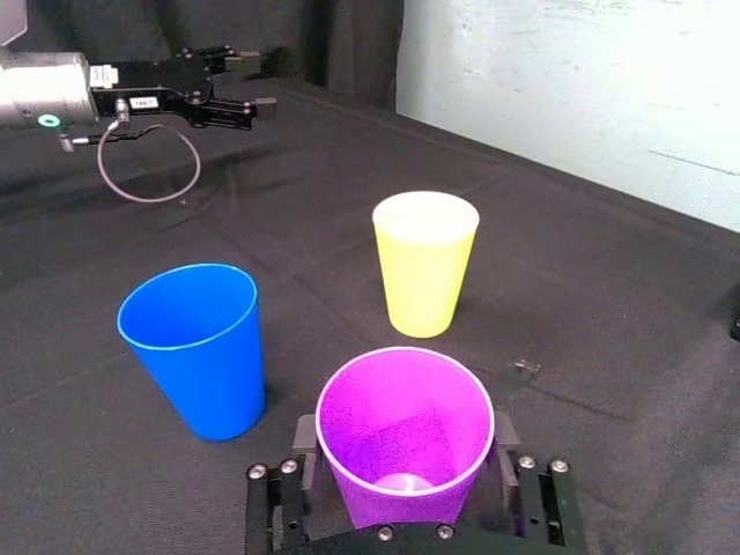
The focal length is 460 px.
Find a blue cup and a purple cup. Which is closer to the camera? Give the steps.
Blue cup: at (189, 323), depth ≈ 25.3 cm
Purple cup: at (405, 415), depth ≈ 20.5 cm
Compare the depths: 20.5 < 25.3
Closer to the camera: purple cup
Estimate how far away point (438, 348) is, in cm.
30.0
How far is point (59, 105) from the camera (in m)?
0.360
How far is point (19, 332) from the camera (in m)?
0.323
